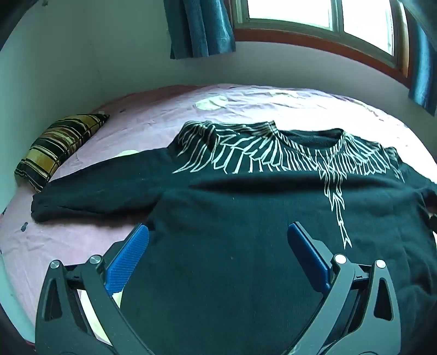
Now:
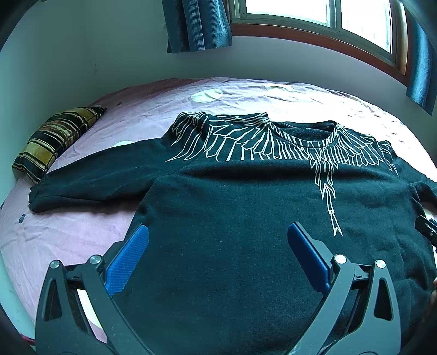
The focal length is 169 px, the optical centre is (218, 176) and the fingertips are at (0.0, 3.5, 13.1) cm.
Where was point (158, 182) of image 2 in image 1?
[166, 196]
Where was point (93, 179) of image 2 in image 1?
[97, 190]
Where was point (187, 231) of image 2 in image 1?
[197, 247]
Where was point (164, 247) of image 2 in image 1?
[174, 264]
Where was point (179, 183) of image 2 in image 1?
[188, 197]
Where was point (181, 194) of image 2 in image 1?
[190, 208]
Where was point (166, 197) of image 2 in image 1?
[175, 212]
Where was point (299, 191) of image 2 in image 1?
[308, 203]
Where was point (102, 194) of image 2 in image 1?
[108, 207]
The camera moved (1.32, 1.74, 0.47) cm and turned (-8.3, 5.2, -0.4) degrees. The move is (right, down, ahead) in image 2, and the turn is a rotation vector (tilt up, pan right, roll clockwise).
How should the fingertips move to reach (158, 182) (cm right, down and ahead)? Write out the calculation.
Same point in image 1: (166, 196)
Lens distortion: too large to triangulate
Depth by eye: about 22.9 cm
Right of the camera: about -8.5 cm
Down from the camera: about 0.8 cm
Offset = (right, down, depth) - fingertips = (-8.5, 0.8, 22.9) - (0.0, 3.5, 13.1) = (-8.5, -2.7, 9.8) cm
Would the fingertips close on that exact spot? no
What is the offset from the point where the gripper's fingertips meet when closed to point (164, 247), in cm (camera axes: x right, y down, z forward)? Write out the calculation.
Same point in image 1: (174, 264)
Lens distortion: too large to triangulate
Depth by eye: about 18.2 cm
Right of the camera: about -6.4 cm
Down from the camera: about 8.5 cm
Offset = (right, down, depth) - fingertips = (-6.4, 8.5, 18.2) - (0.0, 3.5, 13.1) = (-6.4, 5.0, 5.1) cm
Would the fingertips close on that exact spot? no
